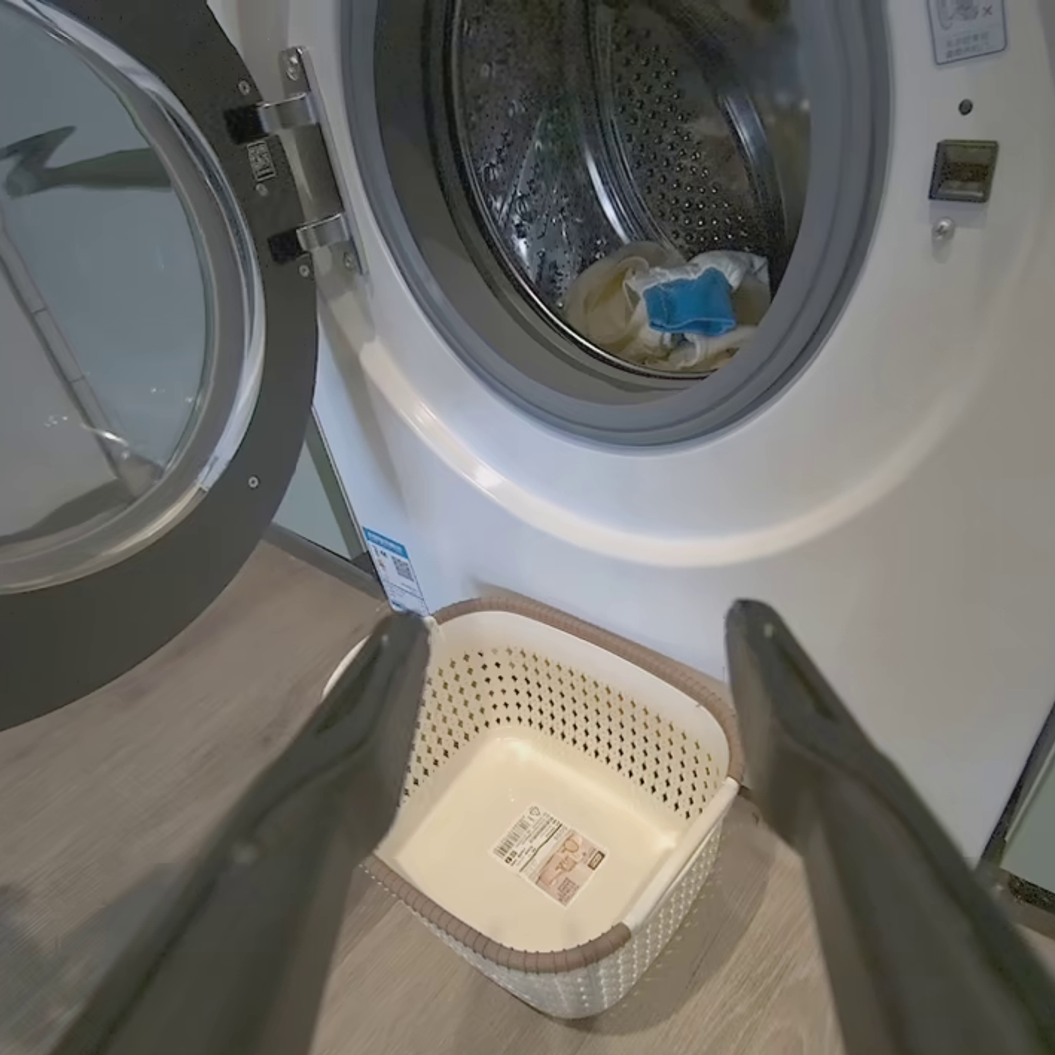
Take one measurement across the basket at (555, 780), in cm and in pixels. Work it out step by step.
True span ≈ 23.8 cm
Edge pixels: (475, 966), (618, 638)
Span in the image = √((618 - 475)² + (966 - 638)²) = 358 px
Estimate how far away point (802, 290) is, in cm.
32.9
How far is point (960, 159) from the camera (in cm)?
26.4
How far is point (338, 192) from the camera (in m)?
0.478
